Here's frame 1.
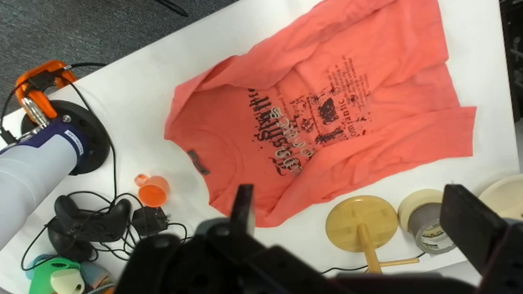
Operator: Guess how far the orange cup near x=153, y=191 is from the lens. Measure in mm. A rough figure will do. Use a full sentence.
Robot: The picture puts the orange cup near x=153, y=191 at a depth of 729 millimeters.
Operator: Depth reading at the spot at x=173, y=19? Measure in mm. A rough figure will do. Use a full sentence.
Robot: Relative to the camera, the spot at x=173, y=19 sits at a depth of 1331 millimeters.
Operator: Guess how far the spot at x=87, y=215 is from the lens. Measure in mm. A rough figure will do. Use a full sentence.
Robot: The picture puts the spot at x=87, y=215 at a depth of 780 millimeters.
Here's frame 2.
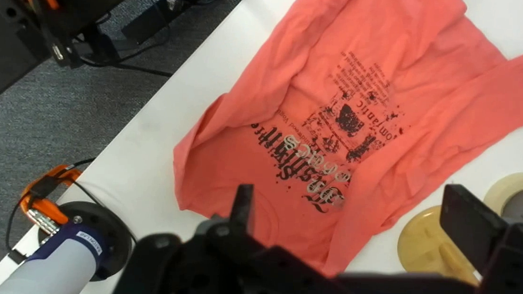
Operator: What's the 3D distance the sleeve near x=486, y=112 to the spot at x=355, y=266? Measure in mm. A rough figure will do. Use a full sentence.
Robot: The spot at x=355, y=266 lies at a distance from the sleeve near x=486, y=112 of about 351 millimeters.
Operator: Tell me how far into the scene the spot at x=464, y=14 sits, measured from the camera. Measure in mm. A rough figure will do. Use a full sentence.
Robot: Looking through the camera, the spot at x=464, y=14 is about 491 millimeters away.
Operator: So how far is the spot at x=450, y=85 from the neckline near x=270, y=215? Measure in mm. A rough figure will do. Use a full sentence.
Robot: From the spot at x=450, y=85 to the neckline near x=270, y=215 it is 361 millimeters.
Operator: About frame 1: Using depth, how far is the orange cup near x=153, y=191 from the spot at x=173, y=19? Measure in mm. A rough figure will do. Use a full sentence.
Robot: In the real scene, the orange cup near x=153, y=191 and the spot at x=173, y=19 are separated by 839 millimeters, point to point.
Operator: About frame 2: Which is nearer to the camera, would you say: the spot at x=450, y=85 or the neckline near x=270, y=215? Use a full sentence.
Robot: Checking the spot at x=450, y=85 against the neckline near x=270, y=215, the one with less depth is the spot at x=450, y=85.
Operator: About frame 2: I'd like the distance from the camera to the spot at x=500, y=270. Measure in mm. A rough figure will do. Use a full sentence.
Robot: The picture puts the spot at x=500, y=270 at a depth of 85 millimeters.
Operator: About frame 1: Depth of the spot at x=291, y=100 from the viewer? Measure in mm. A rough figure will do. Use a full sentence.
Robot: The camera is separated from the spot at x=291, y=100 by 656 millimeters.
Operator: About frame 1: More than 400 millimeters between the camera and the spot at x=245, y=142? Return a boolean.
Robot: true
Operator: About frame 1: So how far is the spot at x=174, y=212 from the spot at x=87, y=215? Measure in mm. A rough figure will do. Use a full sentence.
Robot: In the real scene, the spot at x=174, y=212 and the spot at x=87, y=215 are separated by 183 millimeters, point to point.
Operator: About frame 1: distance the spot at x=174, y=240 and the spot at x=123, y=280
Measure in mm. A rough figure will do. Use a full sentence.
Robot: The spot at x=174, y=240 and the spot at x=123, y=280 are 20 millimeters apart.
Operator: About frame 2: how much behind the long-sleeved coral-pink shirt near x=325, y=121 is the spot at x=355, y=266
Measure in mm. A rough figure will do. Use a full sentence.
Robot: The range offset of the spot at x=355, y=266 beyond the long-sleeved coral-pink shirt near x=325, y=121 is 87 millimeters.
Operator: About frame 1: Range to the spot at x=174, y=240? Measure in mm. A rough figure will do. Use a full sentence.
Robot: The spot at x=174, y=240 has a depth from the camera of 110 millimeters.
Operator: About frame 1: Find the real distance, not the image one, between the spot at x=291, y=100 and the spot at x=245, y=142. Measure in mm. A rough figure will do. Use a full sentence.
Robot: The direct distance between the spot at x=291, y=100 and the spot at x=245, y=142 works out to 127 millimeters.
